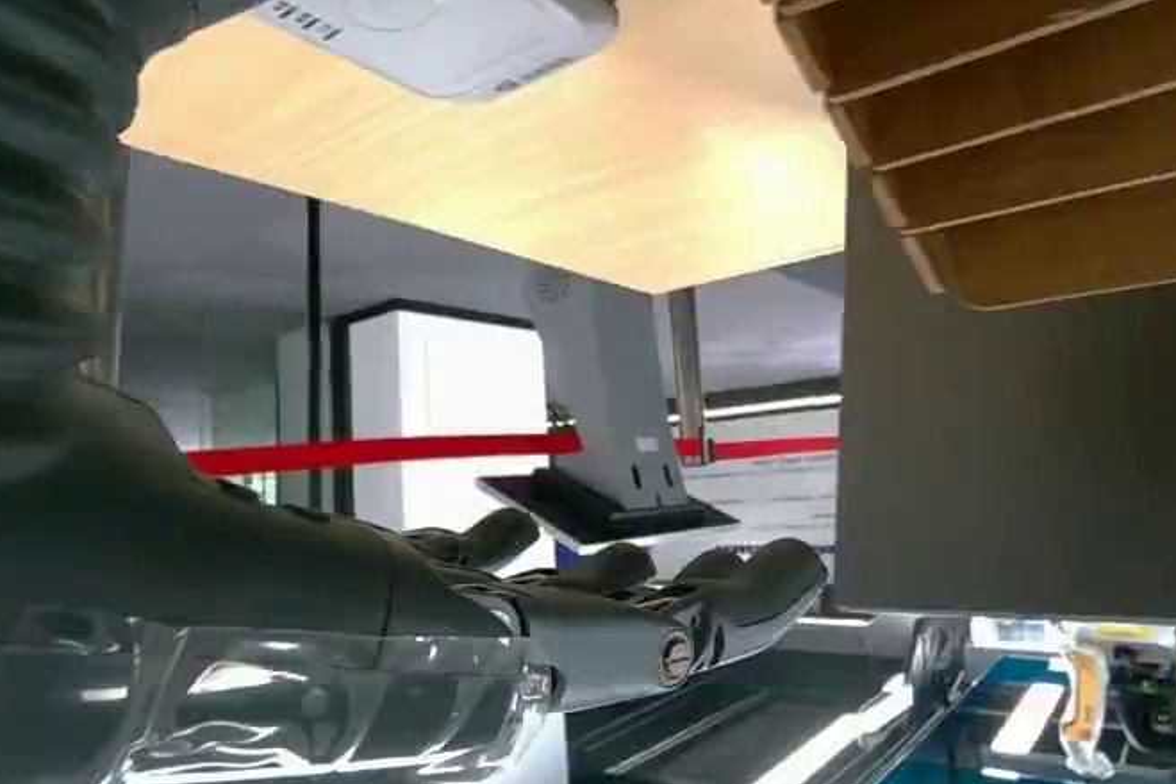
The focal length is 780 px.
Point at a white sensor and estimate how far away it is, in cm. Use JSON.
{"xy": [438, 15], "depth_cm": 25.3}
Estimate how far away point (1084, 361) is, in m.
0.296
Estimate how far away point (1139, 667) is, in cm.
186.4
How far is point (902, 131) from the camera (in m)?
0.188
